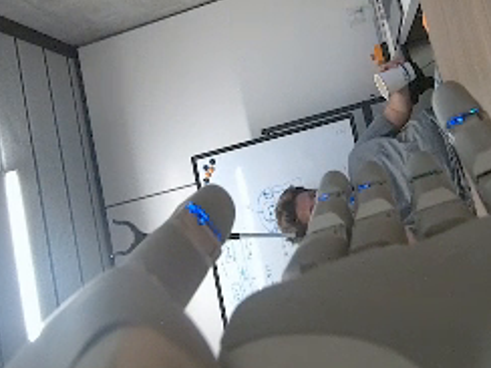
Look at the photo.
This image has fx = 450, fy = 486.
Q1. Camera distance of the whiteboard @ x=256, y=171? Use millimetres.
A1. 2051

